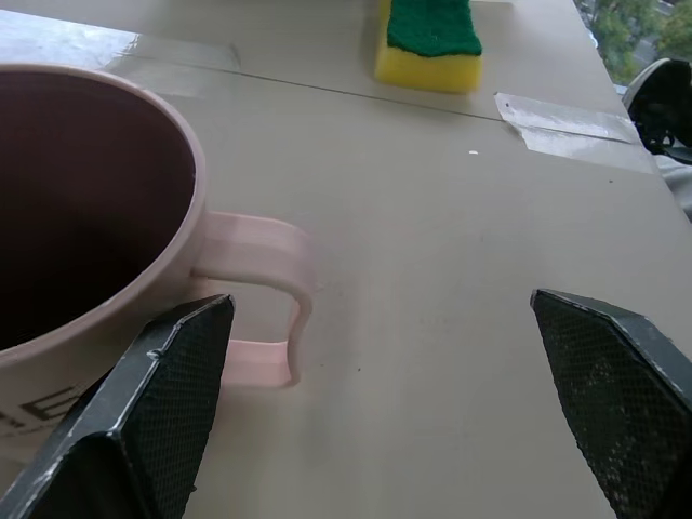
- depth at the spot at (628, 213): 25.6 cm
- the spot at (660, 342) z-depth: 6.8 cm
- farther from lens, the spot at (385, 388) or the spot at (186, 152): the spot at (385, 388)
- depth diff the spot at (468, 332) - the spot at (652, 401): 12.2 cm
- distance from camera to the spot at (367, 333): 17.7 cm
